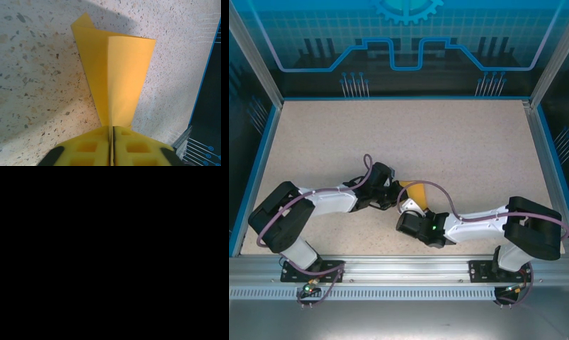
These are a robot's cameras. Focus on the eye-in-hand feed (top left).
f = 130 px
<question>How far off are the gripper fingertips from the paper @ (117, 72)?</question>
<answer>About 5.5 cm.</answer>
